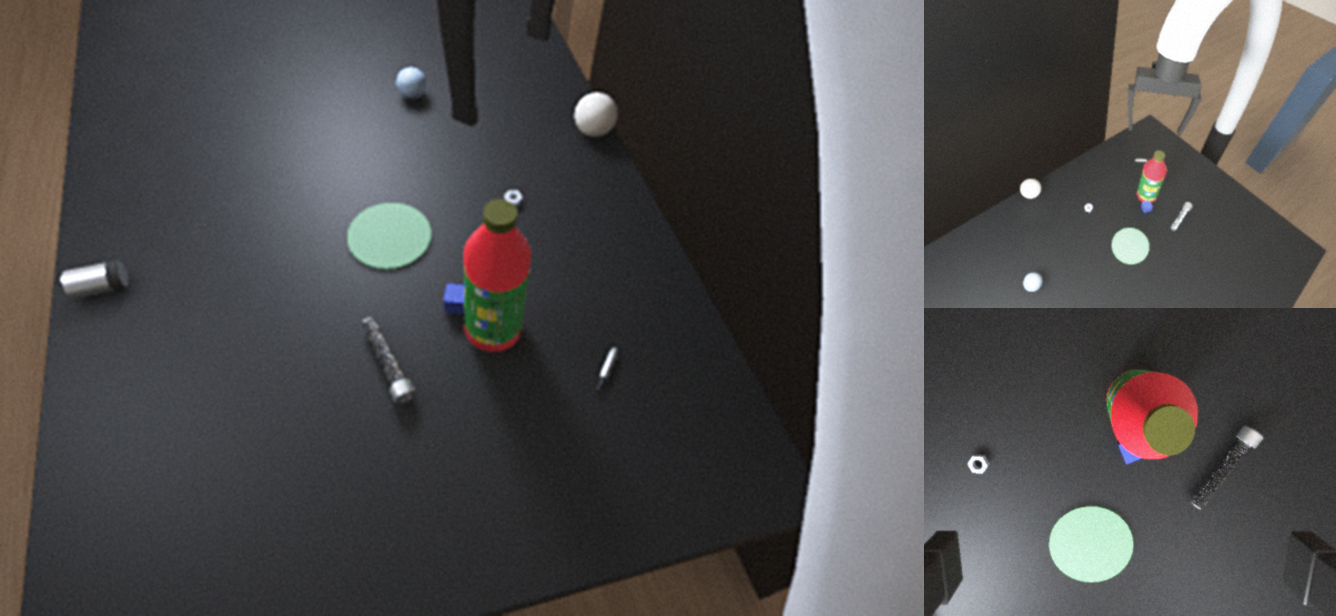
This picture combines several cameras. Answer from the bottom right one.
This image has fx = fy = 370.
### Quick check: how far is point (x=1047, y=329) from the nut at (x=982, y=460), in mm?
I get 159 mm.

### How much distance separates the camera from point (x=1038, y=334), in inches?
Its depth is about 15.4 in.

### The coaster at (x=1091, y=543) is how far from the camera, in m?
I'd estimate 0.454 m.

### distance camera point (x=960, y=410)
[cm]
40.2 cm, roughly.

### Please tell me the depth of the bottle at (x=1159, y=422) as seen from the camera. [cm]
22.8 cm or so.

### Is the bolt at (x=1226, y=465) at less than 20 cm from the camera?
No.

